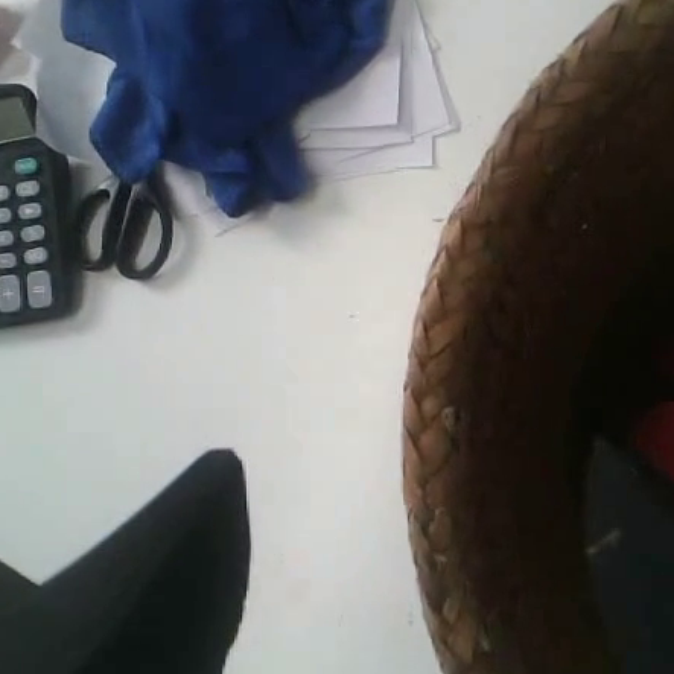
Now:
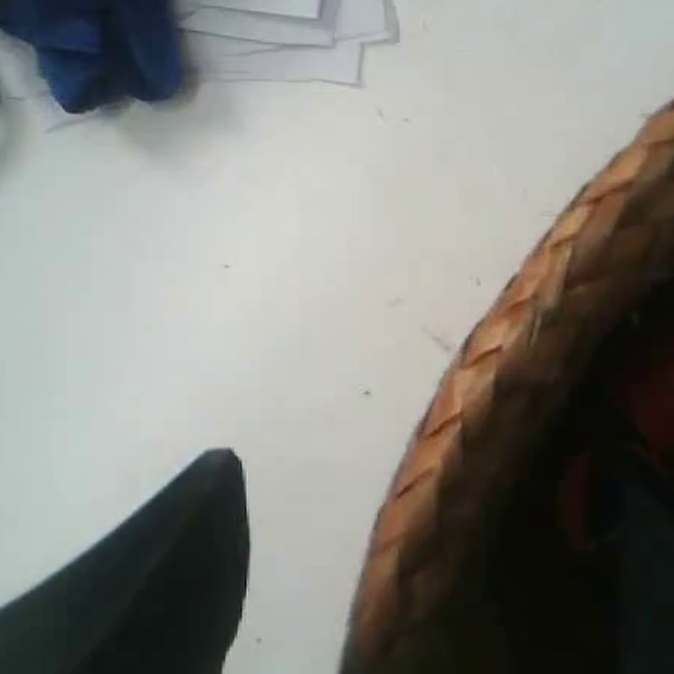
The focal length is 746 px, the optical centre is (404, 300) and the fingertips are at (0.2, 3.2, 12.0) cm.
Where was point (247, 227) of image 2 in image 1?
[363, 284]
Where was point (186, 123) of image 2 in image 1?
[313, 215]
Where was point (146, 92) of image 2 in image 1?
[281, 194]
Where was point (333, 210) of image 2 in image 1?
[425, 262]
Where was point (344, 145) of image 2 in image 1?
[428, 212]
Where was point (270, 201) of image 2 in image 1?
[378, 263]
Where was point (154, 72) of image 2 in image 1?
[285, 180]
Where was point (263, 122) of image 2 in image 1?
[368, 205]
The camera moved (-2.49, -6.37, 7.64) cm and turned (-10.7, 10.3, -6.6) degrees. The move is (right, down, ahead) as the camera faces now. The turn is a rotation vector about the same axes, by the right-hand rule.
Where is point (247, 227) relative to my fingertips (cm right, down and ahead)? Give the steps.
Same point in image 1: (363, 284)
Lens distortion: small
With the camera's turn undone = (363, 284) rotated by (10.7, -10.3, 6.6) degrees = (234, 127)
Disparity in y = 127 - 227 = -100 px
Pixels from centre = 127 - 300 = -173 px
Depth = (focal length × move down - pixels from centre × move ahead) / disparity = (746 × (-6.37) - (-173) × 7.64) / (-100) = (-4752.02 - (-1321.72)) / (-100) = -3430.3 / (-100) = 34.3 cm
Right of the camera = (x - centre x) × depth / focal length = (247 - 404) × 34.3 / 746 = -7.2 cm
Down from the camera = (y - centre y) × depth / focal length = (227 - 300) × 34.3 / 746 = -3.4 cm
Offset = (right, down, depth) - fingertips = (-7.2, -3.4, 34.3) - (0.2, 3.2, 12.0) = (-7.4, -6.6, 22.3) cm
Would closing now pinch that exact spot? no
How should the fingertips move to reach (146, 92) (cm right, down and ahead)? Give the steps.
Same point in image 1: (281, 194)
Lens distortion: small
With the camera's turn undone = (281, 194) rotated by (10.7, -10.3, 6.6) degrees = (151, 14)
Disparity in y = 14 - 92 = -78 px
Pixels from centre = 14 - 300 = -286 px
Depth = (focal length × move down - pixels from centre × move ahead) / disparity = (746 × (-6.37) - (-286) × 7.64) / (-78) = (-4752.02 - (-2185.04)) / (-78) = -2566.98 / (-78) = 32.9 cm
Right of the camera ≈ -11.2 cm
Down from the camera ≈ -9.1 cm
Offset = (right, down, depth) - fingertips = (-11.2, -9.1, 32.9) - (0.2, 3.2, 12.0) = (-11.4, -12.3, 20.9) cm
Would closing now pinch that exact spot? no
